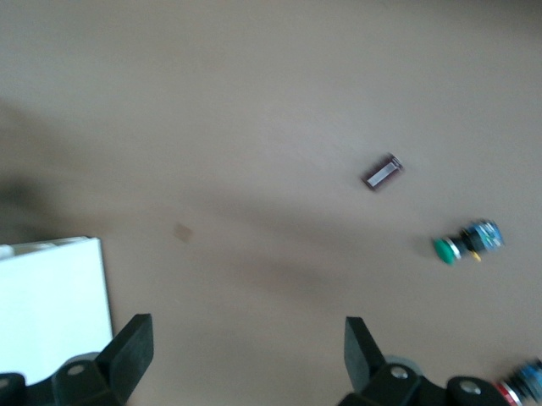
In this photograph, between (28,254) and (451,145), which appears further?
(451,145)

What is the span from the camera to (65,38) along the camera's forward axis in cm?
52.7

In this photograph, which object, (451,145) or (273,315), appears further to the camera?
(273,315)

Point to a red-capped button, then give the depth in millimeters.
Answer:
(517,385), 462 millimeters

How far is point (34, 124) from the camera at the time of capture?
21.62 inches

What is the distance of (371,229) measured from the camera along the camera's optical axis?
19.11 inches

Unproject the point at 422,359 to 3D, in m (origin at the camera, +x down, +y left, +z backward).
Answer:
(0.237, -0.226, -0.493)

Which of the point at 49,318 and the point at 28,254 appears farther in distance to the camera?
the point at 49,318

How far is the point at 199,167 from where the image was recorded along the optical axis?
1.687 ft

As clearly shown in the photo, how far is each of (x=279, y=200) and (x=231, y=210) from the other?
0.078 m

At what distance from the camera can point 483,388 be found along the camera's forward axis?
3.69 inches

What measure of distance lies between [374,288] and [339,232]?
102 mm

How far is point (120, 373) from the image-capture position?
0.119m

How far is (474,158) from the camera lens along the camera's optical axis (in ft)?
1.497

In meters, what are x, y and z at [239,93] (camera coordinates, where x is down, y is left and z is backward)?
(-0.168, 0.051, -0.495)

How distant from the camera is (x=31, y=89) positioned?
544mm

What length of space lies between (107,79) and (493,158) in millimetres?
595

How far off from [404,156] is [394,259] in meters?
0.152
